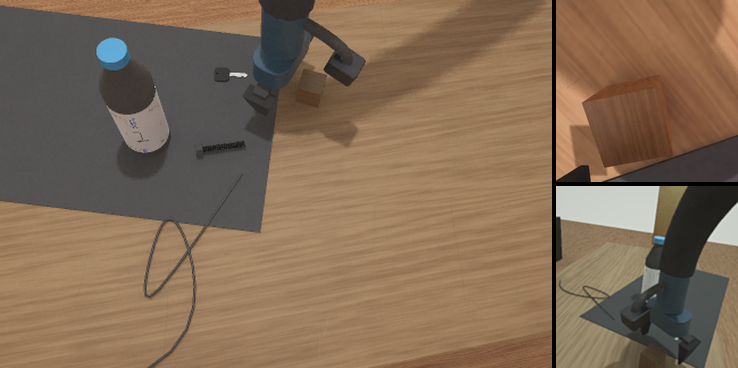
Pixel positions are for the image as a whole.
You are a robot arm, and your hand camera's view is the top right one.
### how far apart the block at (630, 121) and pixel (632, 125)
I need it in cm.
0.2cm

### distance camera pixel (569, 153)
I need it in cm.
12.5cm

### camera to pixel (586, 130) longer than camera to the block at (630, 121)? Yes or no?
Yes

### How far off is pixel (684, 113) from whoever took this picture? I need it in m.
0.110m

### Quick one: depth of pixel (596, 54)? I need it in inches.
4.2in

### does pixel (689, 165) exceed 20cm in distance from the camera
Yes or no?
No

